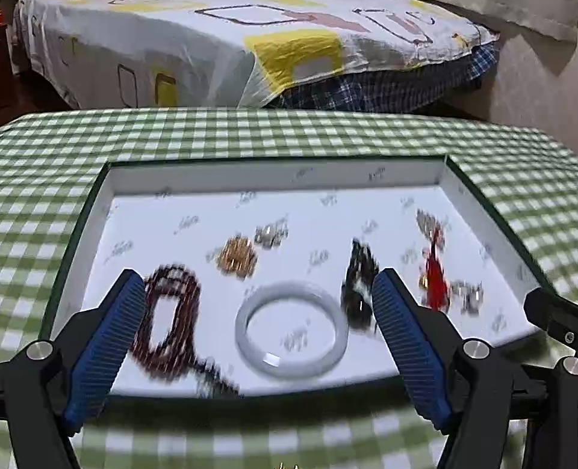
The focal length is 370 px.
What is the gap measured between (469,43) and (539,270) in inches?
51.91

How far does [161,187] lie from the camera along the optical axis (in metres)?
0.318

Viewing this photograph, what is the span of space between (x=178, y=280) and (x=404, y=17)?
1.192 meters

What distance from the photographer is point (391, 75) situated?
80.8 centimetres

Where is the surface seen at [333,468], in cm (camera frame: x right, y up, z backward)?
(2.5, -12.5, -16.8)

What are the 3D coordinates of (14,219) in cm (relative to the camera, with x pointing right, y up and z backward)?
(-25.1, 0.4, -27.4)

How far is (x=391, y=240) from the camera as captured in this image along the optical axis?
0.991ft

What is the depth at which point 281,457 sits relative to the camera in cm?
17.1

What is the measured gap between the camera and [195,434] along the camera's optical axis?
17.6cm

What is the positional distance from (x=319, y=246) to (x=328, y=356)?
9.9 centimetres

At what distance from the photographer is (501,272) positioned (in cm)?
27.8

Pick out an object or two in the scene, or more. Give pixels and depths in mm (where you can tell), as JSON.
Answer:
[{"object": "pale jade bangle", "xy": [291, 331]}, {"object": "dark red bead string", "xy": [170, 322]}, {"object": "bed", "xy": [248, 33], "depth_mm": 547}, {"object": "red tassel charm", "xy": [435, 274], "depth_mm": 257}, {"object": "shallow white tray", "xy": [139, 184], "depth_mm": 313}]

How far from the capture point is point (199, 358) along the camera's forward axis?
0.687ft

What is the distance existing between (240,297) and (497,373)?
0.194 m

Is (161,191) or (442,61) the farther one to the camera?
(442,61)

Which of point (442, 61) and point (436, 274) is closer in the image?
point (436, 274)

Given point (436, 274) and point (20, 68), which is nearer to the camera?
point (436, 274)

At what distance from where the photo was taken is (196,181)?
321 millimetres
